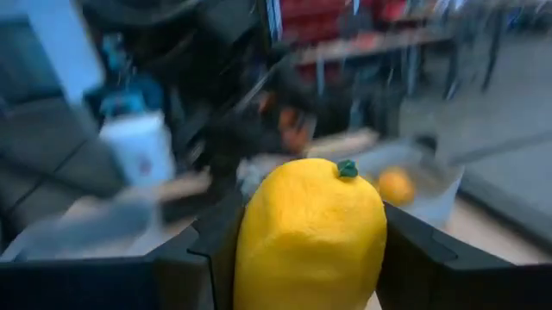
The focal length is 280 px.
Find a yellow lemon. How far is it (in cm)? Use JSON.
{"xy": [313, 229], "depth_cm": 7.1}
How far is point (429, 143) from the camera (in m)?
0.591
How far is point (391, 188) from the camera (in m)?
0.443
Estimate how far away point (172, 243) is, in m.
0.065
